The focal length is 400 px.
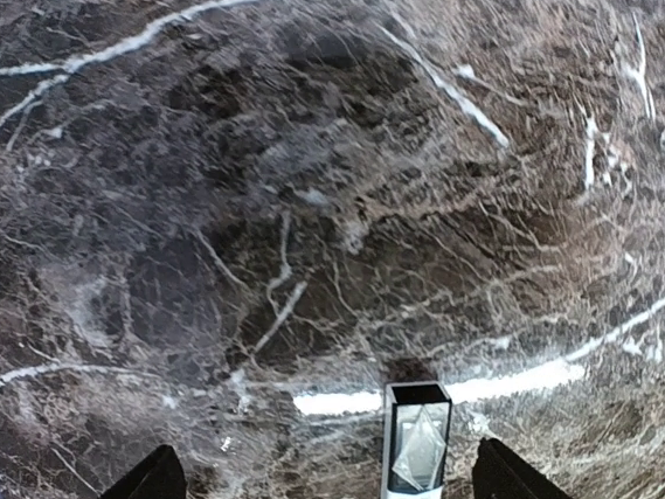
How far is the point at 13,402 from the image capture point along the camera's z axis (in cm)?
19.4

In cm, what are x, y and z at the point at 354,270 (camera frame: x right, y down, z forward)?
(1.0, 1.0, 18.8)

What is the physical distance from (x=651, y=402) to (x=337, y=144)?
0.264 metres

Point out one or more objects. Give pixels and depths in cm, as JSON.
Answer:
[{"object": "remote control", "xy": [410, 487], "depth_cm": 17.2}]

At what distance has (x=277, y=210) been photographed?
0.186 metres

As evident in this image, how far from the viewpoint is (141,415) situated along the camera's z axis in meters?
0.195

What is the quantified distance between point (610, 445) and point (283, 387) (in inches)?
8.67

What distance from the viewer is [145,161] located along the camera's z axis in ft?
0.599

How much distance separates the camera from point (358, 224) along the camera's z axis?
0.612ft

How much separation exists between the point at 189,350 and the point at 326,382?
72mm

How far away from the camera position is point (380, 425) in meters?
0.196

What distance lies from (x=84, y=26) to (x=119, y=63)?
4.1cm

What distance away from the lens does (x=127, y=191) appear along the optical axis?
18.4cm

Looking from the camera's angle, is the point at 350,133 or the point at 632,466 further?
the point at 632,466

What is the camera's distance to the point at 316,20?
17.7 cm

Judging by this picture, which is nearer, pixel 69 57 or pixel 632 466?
pixel 69 57

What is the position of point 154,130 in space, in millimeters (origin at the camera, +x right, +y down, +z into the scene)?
(-88, -60, 181)

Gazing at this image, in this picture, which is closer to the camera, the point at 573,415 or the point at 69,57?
the point at 69,57
